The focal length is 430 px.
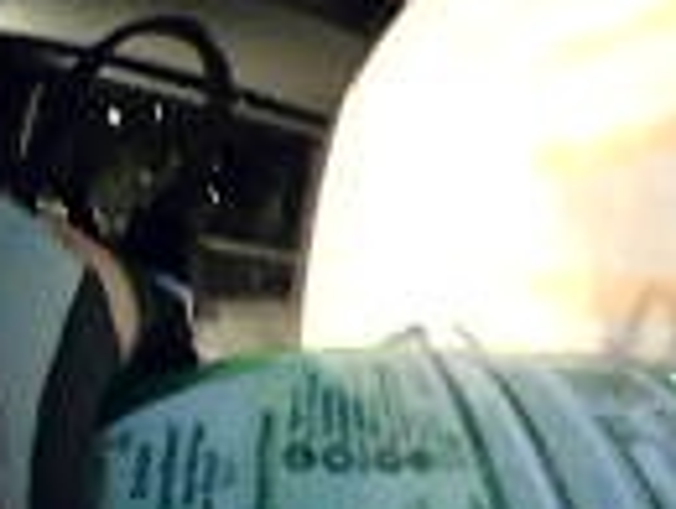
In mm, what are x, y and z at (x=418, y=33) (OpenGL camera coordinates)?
(80, 279, -504)

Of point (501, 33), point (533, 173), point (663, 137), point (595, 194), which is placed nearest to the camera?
point (663, 137)

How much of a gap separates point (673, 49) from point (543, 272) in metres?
0.124

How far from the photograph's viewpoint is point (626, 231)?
0.139 metres

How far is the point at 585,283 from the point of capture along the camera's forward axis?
16.1 centimetres

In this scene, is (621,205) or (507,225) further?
(507,225)

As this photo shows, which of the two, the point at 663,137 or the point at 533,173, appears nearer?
the point at 663,137

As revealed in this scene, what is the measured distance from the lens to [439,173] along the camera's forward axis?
0.340 meters

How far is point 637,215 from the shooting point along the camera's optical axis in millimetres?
134

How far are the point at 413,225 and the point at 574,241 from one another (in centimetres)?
21.7

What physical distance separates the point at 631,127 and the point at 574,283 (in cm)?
7.5

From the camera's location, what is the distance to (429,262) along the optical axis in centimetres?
33.9

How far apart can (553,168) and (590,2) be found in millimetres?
101

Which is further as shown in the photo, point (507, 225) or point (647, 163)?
point (507, 225)

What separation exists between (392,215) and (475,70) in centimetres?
18.0

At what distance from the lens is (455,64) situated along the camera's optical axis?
35.3 cm

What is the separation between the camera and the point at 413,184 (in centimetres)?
40.0

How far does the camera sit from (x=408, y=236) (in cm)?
39.3

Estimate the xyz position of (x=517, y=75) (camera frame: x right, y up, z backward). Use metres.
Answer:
(0.107, 0.117, -0.242)

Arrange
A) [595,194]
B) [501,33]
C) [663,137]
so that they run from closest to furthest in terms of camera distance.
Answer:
1. [663,137]
2. [595,194]
3. [501,33]

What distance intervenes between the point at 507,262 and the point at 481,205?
5.3cm

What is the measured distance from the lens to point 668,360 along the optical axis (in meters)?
0.114

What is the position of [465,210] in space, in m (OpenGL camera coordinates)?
(0.087, 0.030, -0.285)
